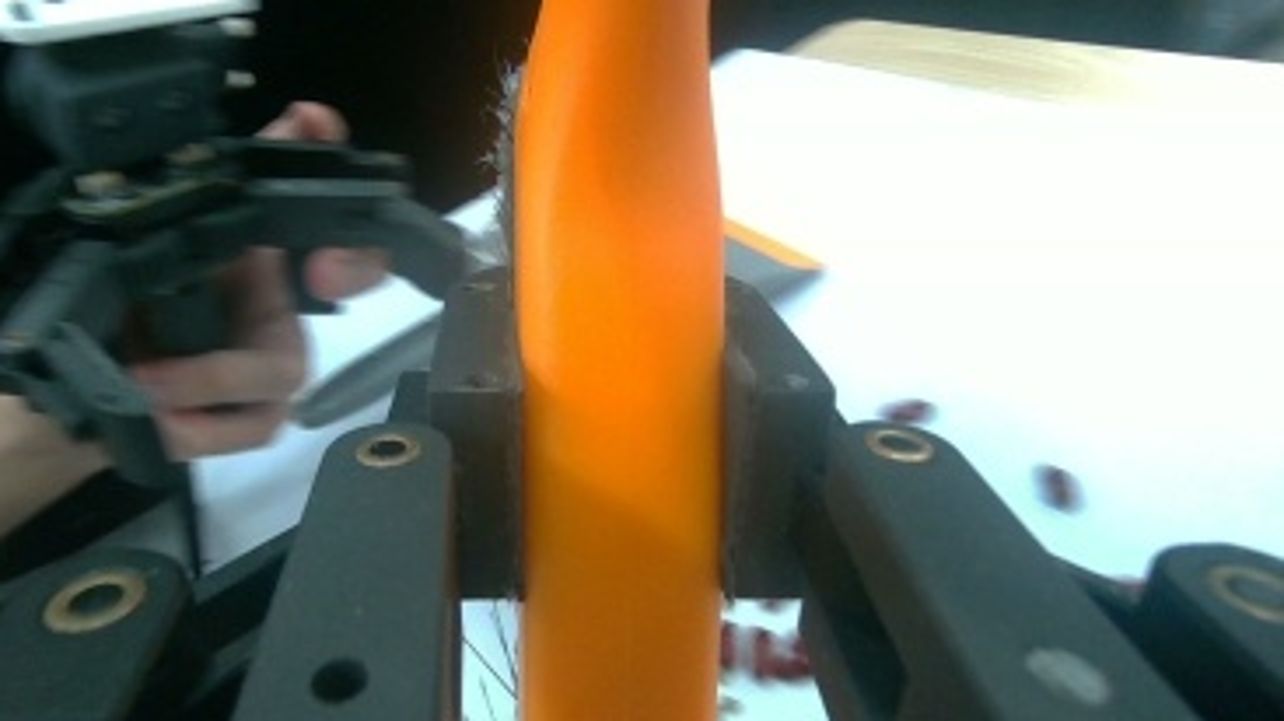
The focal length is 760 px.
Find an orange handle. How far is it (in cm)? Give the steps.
Position in the image: (617, 152)
Edges: (523, 339), (722, 339)
Apparent size = 722 - 523 = 199 px
Real size: about 2.1 cm
Distance from the camera = focal length * real size / apparent size = 760 * 2.1 / 199 = 8.0 cm
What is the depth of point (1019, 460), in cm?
25.8
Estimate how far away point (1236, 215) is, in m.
0.31
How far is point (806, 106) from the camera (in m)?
0.50
